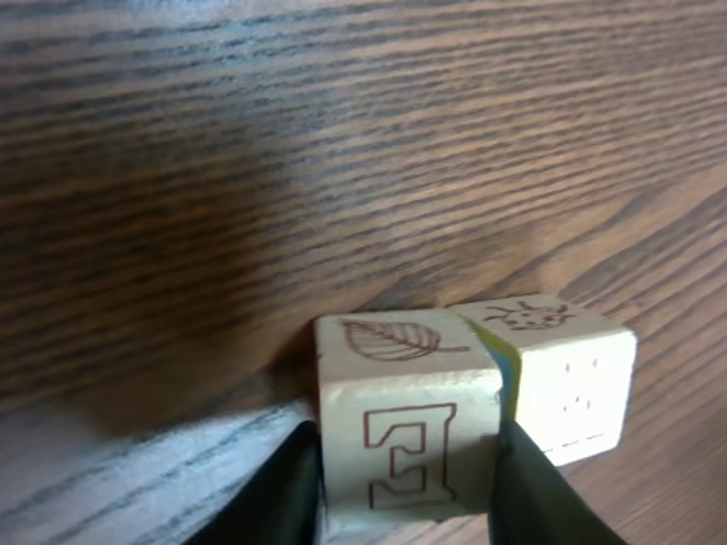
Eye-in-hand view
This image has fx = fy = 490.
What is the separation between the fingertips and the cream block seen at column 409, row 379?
2.2 centimetres.
